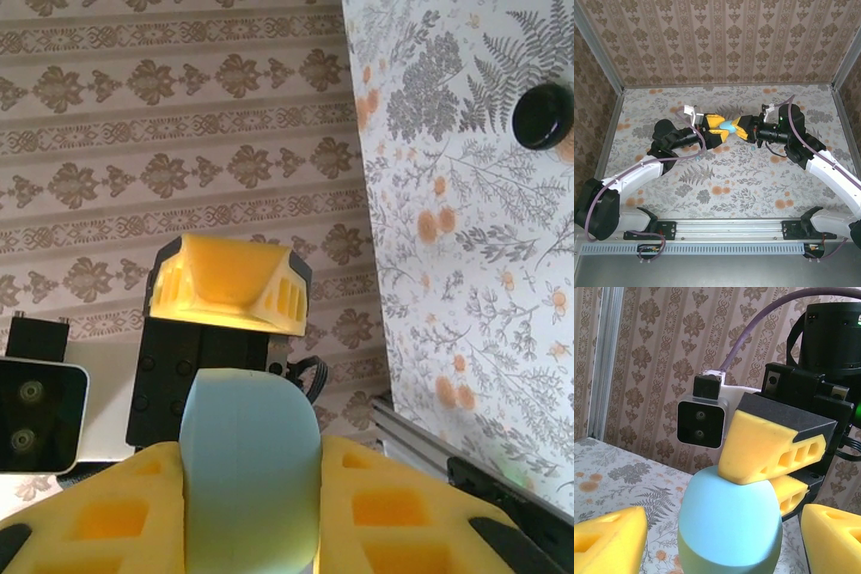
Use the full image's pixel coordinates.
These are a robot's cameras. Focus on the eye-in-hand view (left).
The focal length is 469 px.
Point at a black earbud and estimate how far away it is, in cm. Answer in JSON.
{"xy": [545, 116], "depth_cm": 34.9}
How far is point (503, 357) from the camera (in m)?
0.461
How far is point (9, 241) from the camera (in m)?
0.681
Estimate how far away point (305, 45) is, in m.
0.748
